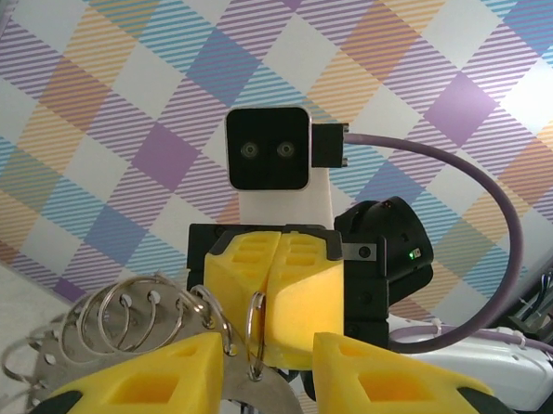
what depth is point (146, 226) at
25.6 inches.
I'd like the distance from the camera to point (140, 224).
25.5 inches.
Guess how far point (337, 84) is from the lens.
23.1 inches.
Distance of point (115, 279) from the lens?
26.6 inches.
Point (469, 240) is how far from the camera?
26.3 inches.
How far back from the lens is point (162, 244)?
26.0 inches.
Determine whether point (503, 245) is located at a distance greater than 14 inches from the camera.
Yes.
